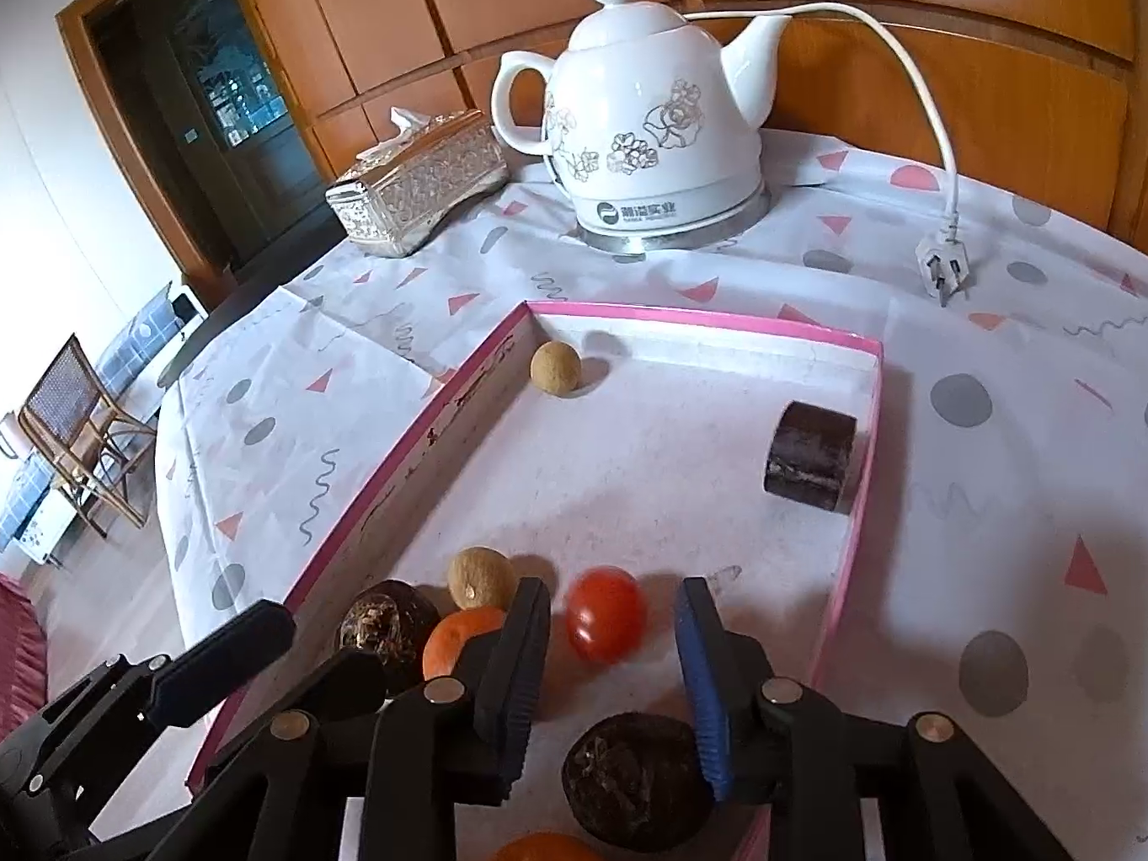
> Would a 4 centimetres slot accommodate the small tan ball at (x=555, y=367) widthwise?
Yes
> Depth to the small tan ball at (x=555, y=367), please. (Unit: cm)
Somewhere near 24.0 centimetres.
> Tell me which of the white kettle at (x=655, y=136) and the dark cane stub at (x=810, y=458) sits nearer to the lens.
It looks like the dark cane stub is nearer.
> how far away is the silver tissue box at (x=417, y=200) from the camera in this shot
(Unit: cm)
44.0 centimetres from the camera.
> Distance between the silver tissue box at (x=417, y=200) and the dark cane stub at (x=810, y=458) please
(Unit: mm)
454 millimetres or so.
